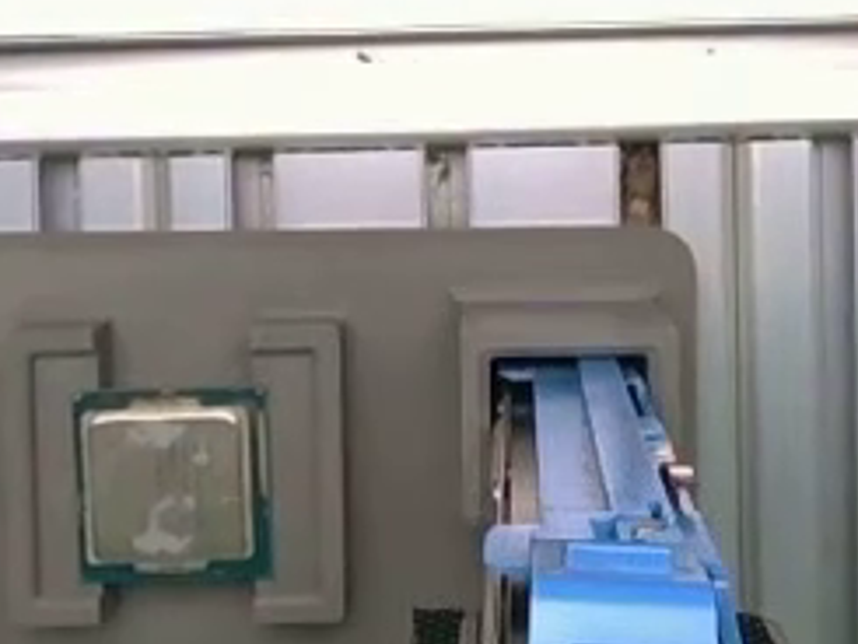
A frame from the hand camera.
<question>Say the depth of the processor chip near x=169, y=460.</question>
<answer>26.8 cm</answer>
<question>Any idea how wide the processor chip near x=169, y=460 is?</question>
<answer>3.4 cm</answer>
